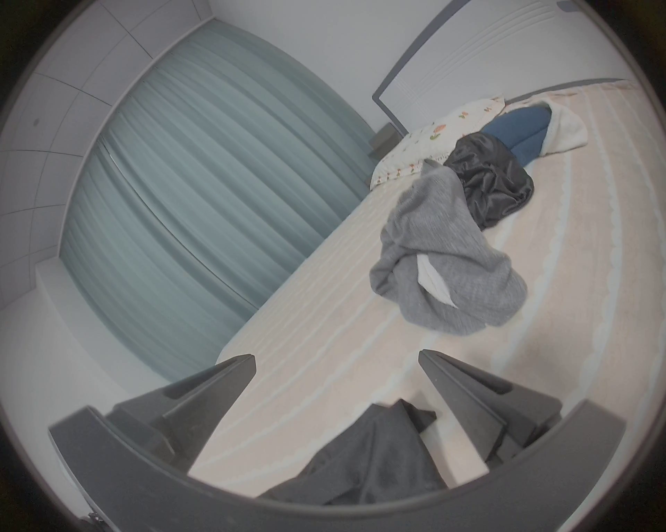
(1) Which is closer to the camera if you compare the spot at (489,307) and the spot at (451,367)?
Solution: spot at (451,367)
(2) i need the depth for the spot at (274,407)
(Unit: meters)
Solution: 0.279
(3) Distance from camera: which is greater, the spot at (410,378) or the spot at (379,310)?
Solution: spot at (379,310)
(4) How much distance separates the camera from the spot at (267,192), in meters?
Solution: 1.171
